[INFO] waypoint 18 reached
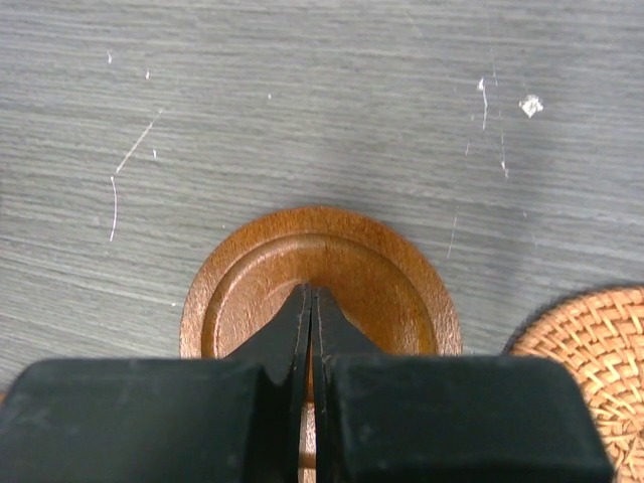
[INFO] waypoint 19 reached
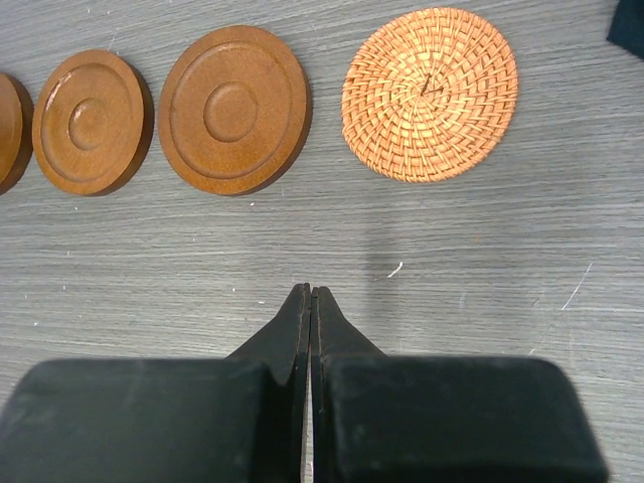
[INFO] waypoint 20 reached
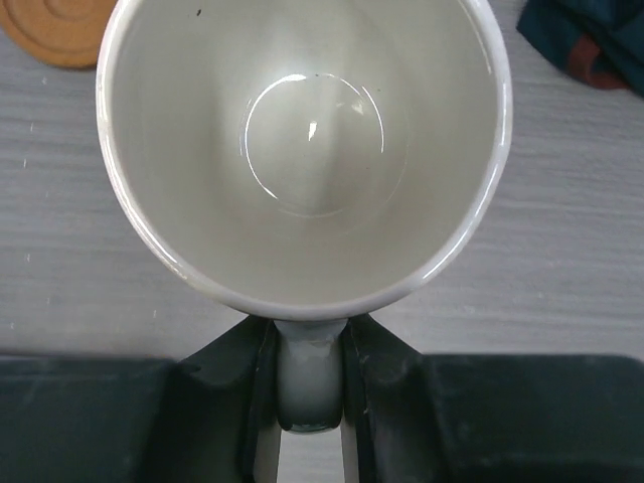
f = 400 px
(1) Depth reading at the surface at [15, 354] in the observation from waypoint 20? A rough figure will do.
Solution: Roughly 12 inches from the viewpoint.
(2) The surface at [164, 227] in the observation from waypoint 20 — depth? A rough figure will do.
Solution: Roughly 3 inches from the viewpoint.
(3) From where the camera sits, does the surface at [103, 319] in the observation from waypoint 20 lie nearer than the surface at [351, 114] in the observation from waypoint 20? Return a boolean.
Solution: false
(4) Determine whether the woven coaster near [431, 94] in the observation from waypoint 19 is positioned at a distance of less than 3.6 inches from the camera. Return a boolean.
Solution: false
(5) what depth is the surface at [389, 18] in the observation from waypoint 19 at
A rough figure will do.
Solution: Maybe 9 inches.
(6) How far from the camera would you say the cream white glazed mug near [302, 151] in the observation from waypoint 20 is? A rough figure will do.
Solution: Close to 5 inches.
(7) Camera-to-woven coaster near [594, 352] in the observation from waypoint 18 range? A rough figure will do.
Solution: Looks like 5 inches.
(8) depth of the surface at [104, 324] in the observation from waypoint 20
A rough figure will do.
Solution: It's roughly 12 inches from the lens.
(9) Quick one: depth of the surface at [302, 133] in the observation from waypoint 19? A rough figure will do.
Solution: Depth: 9 inches.
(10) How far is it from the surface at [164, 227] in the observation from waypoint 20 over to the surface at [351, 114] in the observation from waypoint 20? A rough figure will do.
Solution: About 3 inches, straight-line.
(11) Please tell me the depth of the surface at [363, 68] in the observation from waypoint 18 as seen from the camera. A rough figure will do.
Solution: The depth is 6 inches.
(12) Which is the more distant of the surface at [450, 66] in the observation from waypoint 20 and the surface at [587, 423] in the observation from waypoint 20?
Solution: That would be the surface at [450, 66] in the observation from waypoint 20.
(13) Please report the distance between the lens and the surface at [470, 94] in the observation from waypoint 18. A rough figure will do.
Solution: It's roughly 6 inches from the lens.
